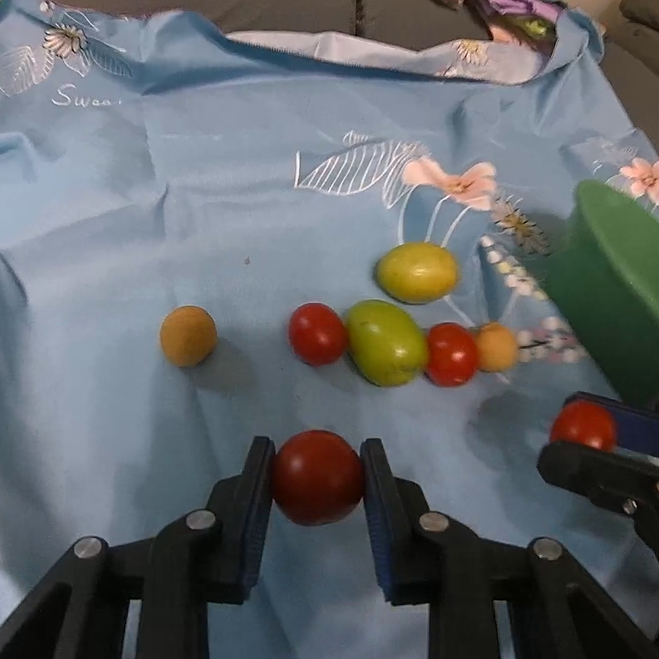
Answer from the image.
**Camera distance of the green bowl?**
around 14.6 cm

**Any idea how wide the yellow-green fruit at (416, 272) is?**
around 3.3 cm

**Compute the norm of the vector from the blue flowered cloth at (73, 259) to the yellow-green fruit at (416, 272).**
around 18.6 cm

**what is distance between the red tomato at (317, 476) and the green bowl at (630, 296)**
around 17.7 cm

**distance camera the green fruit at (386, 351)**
around 16.1 cm

